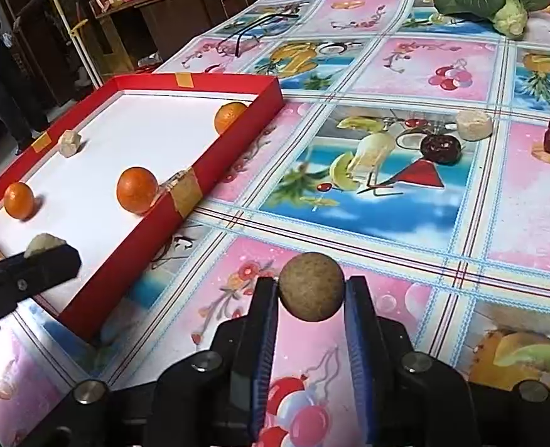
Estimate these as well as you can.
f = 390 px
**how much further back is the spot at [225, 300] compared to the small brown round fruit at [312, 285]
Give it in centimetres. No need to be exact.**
9 centimetres

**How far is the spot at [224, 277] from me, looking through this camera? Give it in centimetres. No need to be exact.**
22 centimetres

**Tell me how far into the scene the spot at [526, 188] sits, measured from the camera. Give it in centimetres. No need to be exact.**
19 centimetres

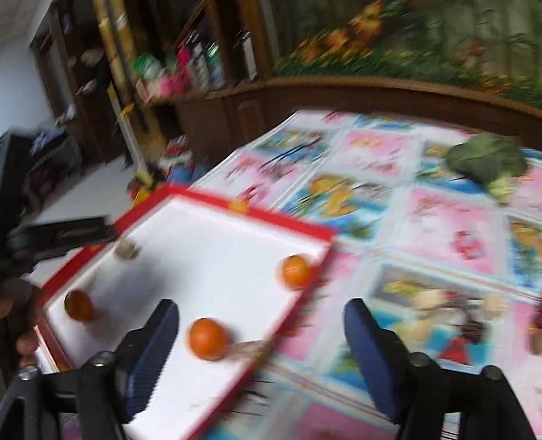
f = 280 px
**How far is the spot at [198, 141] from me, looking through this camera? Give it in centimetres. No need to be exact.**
165 centimetres

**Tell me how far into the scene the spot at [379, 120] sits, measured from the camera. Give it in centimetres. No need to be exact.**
50 centimetres

